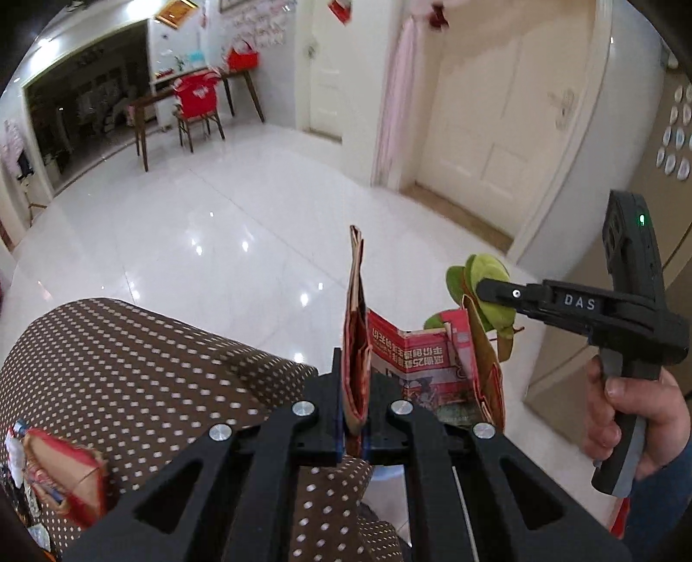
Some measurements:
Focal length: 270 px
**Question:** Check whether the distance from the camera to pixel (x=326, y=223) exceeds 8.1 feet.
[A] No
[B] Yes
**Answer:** [A]

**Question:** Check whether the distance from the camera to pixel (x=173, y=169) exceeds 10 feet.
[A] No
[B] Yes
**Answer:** [A]

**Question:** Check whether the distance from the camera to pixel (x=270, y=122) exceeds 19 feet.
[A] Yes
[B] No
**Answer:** [B]

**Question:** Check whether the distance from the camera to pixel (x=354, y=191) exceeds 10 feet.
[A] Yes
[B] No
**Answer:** [B]

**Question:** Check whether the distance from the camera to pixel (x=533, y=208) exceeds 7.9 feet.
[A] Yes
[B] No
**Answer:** [B]

